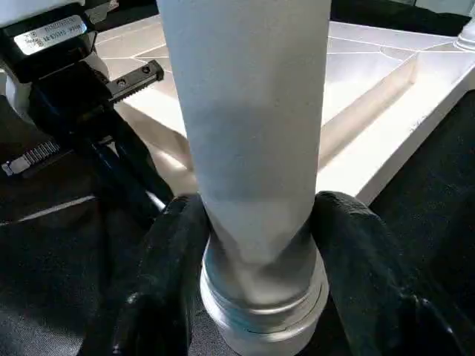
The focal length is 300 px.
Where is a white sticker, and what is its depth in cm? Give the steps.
Pixel: (53, 33)
Endpoints: (19, 46), (84, 23)
Size in the image = √((84 − 19)² + (46 − 23)²) = 69 px
Physical size ≈ 4.0 cm
Depth = focal length × physical size ÷ size in the image = 300 × 4.0 ÷ 69 = 17.4 cm
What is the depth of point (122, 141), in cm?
21.3
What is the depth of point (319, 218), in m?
0.098
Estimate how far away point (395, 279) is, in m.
0.063
